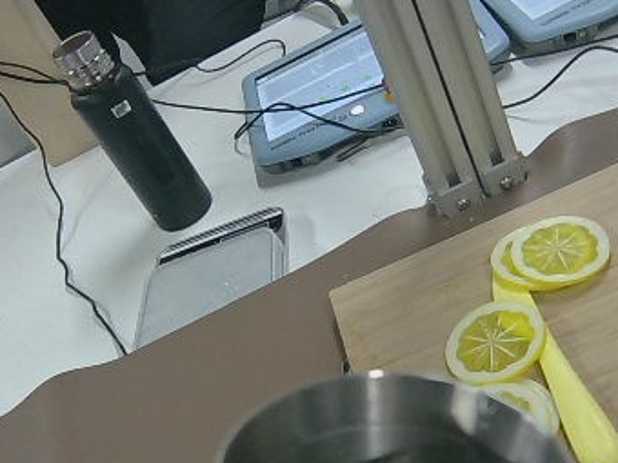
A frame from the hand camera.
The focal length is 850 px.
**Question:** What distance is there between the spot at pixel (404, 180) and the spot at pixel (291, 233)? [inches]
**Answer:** 4.9

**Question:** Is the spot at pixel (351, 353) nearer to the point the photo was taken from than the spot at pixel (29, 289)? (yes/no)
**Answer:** Yes.

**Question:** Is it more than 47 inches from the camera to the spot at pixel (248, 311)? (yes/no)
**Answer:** No.

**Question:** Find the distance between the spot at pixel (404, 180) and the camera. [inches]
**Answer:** 33.0

